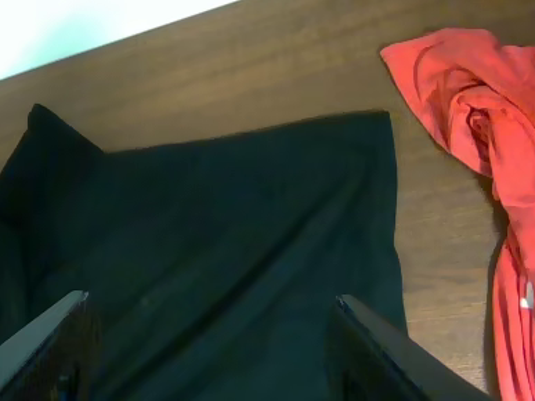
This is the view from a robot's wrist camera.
Is the black cloth at (214, 234) still farther away than 5.8in along the line the tool tip is pointing? Write 1 for yes and 0 for no. 1
Is the gripper going to be short of the red garment at (509, 104) even after moving 30in in the direction it points? Write 1 for yes and 0 for no. 0
Side offset from my fingertips to the red garment at (509, 104), in inches? Number only. Positive means right. +11.3
